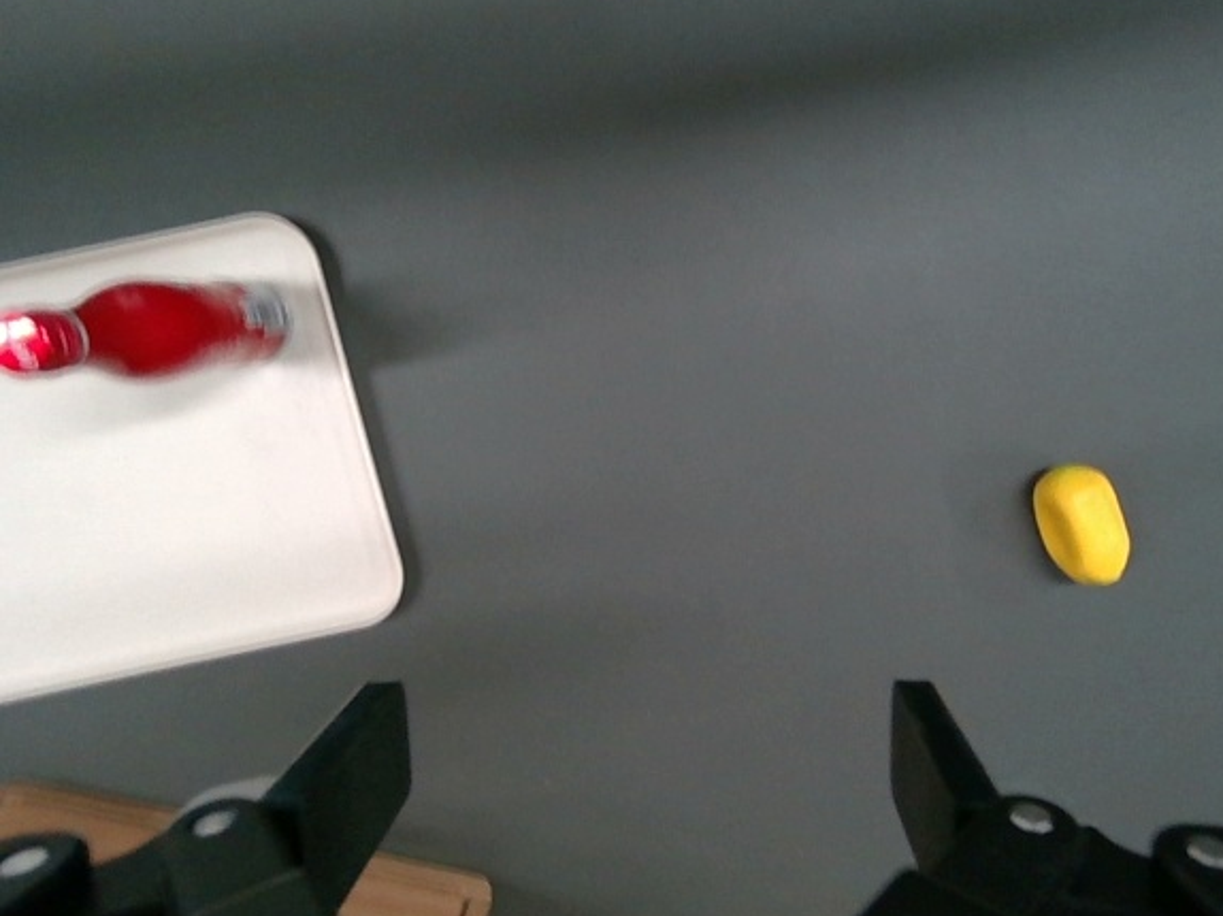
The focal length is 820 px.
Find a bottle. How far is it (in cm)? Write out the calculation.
Location: (139, 329)
Edges: (144, 282), (144, 375)
Apparent span = 375 - 282 = 93 px
Physical span: about 4.4 cm
Distance = focal length * physical span / apparent span = 820 * 4.4 / 93 = 38.8 cm
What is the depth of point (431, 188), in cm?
50.4
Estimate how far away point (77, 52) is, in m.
0.482
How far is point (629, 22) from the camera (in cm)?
49.5
